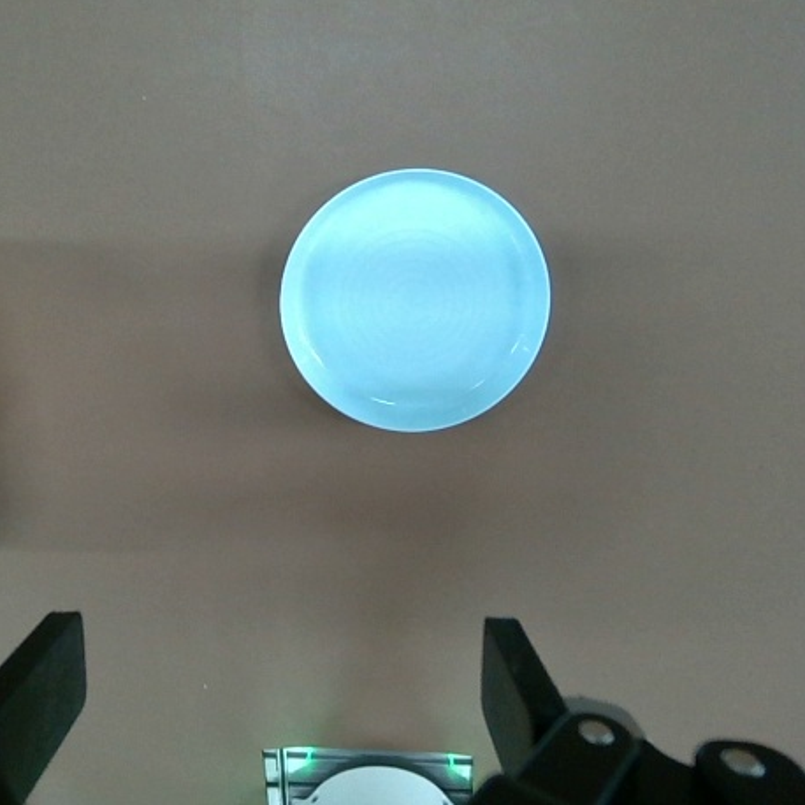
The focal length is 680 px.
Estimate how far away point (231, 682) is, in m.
0.617
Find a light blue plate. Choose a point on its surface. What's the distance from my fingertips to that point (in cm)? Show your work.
Where the fingertips would meet: at (290, 633), depth ≈ 16.4 cm
Light blue plate: at (413, 294), depth ≈ 47.7 cm
Forward = object depth − fingertip depth = 47.7 − 16.4 = 31.3 cm
Right of the fingertips ≈ 6.6 cm
Down from the fingertips ≈ -12.4 cm
Distance = √(forward² + right² + down²) = √(31.3² + 6.6² + (-12.4)²) = 34.3 cm
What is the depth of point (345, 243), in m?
0.466
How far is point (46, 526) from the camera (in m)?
0.569
